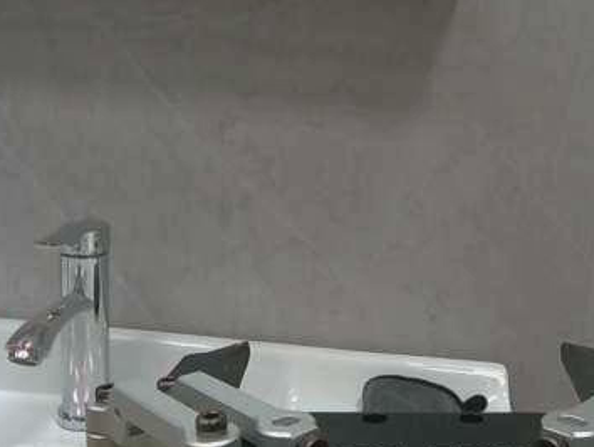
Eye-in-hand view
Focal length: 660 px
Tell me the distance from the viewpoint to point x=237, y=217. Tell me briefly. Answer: Roughly 67.7 cm from the viewpoint.
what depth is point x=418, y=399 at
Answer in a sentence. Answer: The depth is 59.3 cm.
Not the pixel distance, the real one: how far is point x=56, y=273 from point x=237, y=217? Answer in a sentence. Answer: It comes to 19.7 cm.
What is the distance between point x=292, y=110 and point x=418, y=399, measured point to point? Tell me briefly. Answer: Looks like 30.2 cm.
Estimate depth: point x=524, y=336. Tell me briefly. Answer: Estimated at 66.9 cm.
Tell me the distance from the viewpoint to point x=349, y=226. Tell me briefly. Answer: Around 66.7 cm.
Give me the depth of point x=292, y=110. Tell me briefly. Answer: 65.4 cm.
